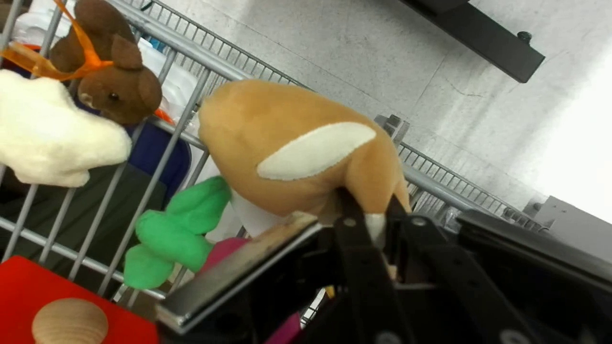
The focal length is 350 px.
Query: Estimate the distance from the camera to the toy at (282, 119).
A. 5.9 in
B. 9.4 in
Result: A
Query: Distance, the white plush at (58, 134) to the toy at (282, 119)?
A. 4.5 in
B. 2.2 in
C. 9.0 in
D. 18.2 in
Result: A
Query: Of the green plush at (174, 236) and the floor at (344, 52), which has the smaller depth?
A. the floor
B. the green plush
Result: B
